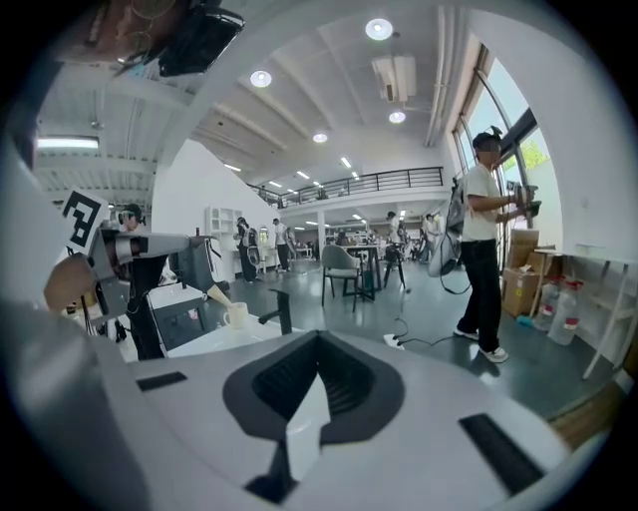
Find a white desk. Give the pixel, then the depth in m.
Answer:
[220,337], 0.493 m

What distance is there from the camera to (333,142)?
614.3cm

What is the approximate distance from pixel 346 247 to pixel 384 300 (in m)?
0.91

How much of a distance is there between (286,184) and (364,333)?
31.516ft

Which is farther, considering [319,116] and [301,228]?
[301,228]

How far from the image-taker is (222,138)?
4.79 m

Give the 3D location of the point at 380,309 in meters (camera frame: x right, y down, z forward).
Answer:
(0.703, 0.648, 1.676)

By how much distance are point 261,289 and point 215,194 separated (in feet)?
9.01

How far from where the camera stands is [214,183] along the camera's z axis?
3127 mm

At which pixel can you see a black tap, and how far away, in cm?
[283,311], 45.3 cm

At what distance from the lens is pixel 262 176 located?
794.3cm

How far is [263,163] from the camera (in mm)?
7621

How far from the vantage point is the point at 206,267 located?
7.044 ft

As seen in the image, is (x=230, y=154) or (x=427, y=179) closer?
(x=427, y=179)

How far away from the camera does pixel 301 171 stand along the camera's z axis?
776.1 cm

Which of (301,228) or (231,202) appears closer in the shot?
(231,202)

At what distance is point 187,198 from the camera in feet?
8.27

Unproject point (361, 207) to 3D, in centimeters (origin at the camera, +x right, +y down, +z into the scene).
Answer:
(182.6, -224.0, 658.9)

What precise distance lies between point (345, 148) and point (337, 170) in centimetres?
150.9
